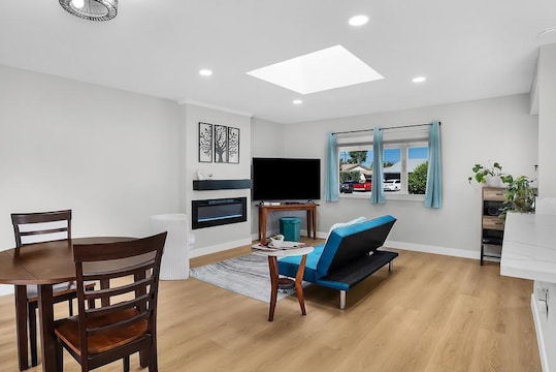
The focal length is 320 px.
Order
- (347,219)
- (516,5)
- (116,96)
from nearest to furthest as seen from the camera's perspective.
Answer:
(516,5)
(116,96)
(347,219)

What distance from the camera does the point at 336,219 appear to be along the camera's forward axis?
6504 millimetres

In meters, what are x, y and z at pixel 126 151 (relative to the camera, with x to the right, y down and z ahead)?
(-2.10, -0.48, 4.28)

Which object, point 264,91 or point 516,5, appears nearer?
point 516,5

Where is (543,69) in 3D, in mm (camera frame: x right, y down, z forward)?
(2374, -1047, 3031)

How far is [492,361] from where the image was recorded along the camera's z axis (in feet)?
7.77

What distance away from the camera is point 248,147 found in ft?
19.4

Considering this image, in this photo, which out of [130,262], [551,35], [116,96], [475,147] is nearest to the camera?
[130,262]

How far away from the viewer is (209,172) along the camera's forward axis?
17.1ft

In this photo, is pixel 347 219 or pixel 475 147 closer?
pixel 475 147

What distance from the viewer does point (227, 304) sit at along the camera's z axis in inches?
127

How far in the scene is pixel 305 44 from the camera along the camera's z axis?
2.89 m

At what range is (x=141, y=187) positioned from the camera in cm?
447

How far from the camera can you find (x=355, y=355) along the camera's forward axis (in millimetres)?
2374

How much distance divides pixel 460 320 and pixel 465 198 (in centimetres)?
274

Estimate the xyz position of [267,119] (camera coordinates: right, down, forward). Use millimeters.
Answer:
(-225, -1367, 6542)

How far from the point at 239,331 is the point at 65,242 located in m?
1.58

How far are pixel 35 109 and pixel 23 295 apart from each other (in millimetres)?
2418

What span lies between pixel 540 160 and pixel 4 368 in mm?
4527

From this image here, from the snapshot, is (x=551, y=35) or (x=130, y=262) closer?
(x=130, y=262)

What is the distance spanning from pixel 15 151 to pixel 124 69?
4.81ft

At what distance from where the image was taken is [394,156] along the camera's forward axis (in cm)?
604

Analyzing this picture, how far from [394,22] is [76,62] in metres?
3.06
